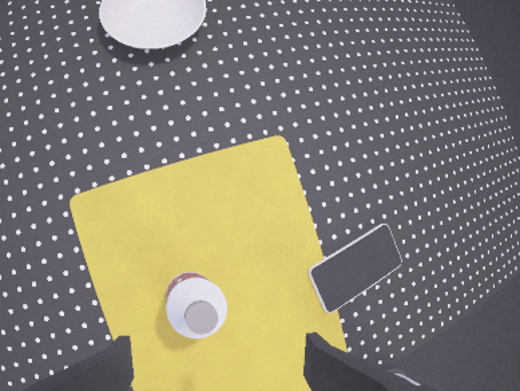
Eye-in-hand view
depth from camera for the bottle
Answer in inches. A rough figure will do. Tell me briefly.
From the lens, the bottle is about 12 inches away.
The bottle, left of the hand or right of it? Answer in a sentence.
To bring the tool in line with the bottle, nudge it left.
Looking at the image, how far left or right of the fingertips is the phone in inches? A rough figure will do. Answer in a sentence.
Measured left/right from the fingertips, the phone sits 8 inches right.
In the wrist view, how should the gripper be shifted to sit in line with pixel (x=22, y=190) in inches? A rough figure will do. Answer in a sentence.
Aiming the tool tip at pixel (x=22, y=190) without moving forward requires 11 inches left and 4 inches up.
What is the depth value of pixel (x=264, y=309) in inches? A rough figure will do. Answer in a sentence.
Relative to the camera, pixel (x=264, y=309) sits at a depth of 19 inches.
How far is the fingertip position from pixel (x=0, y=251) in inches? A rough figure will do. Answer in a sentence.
The gap between the jaw tips and pixel (x=0, y=251) is about 16 inches.
